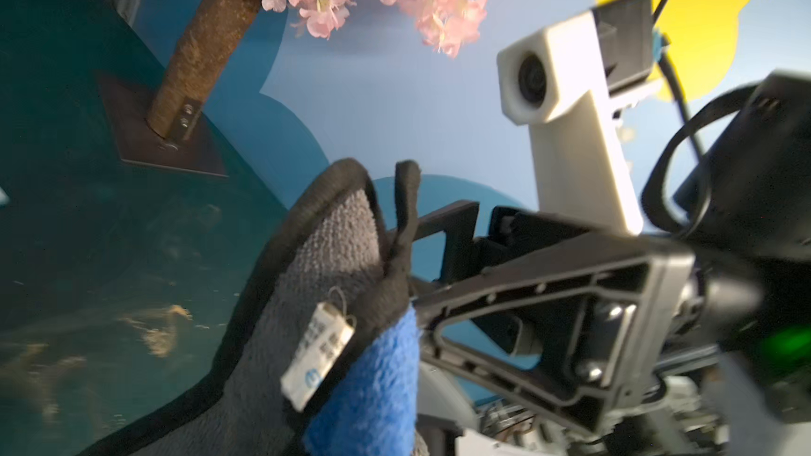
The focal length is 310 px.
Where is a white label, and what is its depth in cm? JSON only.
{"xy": [329, 332], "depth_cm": 7.3}
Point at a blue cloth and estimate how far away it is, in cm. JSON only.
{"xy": [360, 433], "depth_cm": 6.8}
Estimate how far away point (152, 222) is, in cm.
36.8
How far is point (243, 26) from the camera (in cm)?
34.3
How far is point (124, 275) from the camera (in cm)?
32.2
